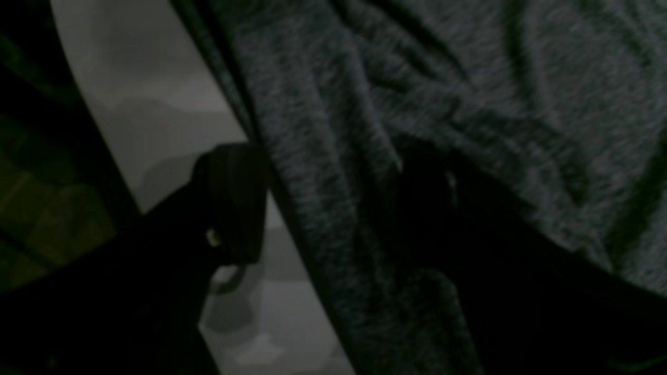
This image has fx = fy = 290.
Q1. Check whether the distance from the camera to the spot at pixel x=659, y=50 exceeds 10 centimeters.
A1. Yes

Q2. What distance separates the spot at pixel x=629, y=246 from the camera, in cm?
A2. 12.0 centimeters

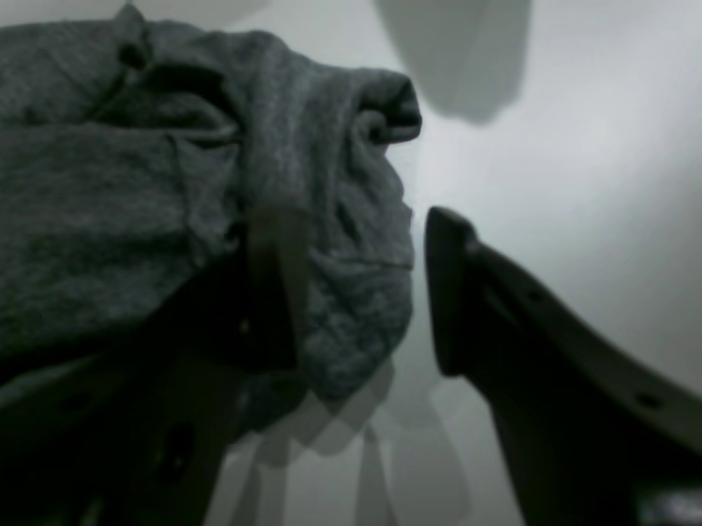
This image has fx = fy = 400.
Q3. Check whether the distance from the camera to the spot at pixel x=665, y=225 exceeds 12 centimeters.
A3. Yes

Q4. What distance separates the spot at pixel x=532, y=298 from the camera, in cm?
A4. 7.5 centimeters

